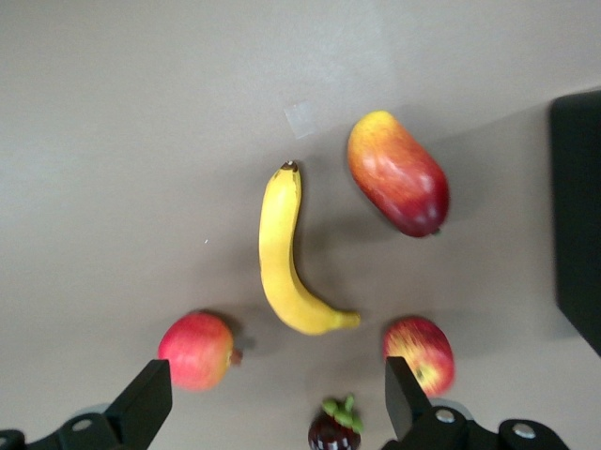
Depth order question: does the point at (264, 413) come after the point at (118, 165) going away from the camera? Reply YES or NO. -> YES
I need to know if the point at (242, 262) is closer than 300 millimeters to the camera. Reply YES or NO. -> NO
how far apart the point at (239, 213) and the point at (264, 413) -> About 267 millimeters.
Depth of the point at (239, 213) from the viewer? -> 375 millimeters or so.
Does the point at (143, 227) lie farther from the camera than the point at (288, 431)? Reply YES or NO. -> NO
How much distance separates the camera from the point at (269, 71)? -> I'd say 328 millimeters.
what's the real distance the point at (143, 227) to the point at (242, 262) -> The distance is about 113 millimeters.
